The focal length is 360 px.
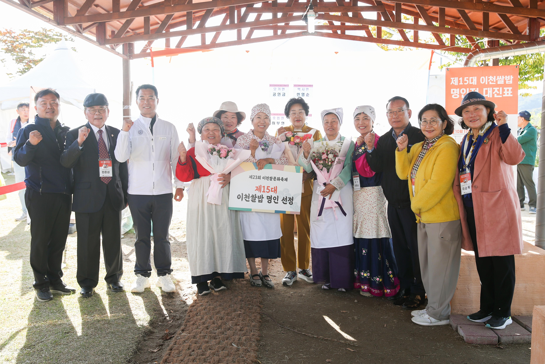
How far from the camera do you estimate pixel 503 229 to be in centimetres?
268

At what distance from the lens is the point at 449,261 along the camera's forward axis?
9.68 ft

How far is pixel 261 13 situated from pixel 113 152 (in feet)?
16.6

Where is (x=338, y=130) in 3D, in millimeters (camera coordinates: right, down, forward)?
(717, -556, 3863)

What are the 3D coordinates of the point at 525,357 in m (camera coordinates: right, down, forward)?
(1.82, 1.26, 2.56)

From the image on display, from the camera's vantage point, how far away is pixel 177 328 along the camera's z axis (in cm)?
313

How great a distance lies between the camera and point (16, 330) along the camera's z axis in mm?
2930

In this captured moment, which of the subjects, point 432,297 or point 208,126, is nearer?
point 432,297

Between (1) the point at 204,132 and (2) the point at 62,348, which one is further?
(1) the point at 204,132

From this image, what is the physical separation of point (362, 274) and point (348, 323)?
662mm

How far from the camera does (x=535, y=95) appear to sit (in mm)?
64188

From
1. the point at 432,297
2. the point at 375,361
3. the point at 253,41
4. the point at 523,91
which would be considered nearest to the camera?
the point at 375,361

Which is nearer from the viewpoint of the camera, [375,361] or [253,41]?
[375,361]

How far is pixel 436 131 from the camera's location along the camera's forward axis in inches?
118

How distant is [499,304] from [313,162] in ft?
6.74

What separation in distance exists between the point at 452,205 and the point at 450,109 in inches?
133

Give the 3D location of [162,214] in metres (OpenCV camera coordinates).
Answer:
(-1.16, 0.34, 3.77)

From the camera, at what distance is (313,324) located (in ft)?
10.4

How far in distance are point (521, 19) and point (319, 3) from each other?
3759 millimetres

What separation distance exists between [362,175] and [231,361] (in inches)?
83.9

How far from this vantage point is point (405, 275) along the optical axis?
345cm

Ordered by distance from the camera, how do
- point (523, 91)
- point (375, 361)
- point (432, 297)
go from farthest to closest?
point (523, 91) → point (432, 297) → point (375, 361)

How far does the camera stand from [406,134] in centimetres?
338
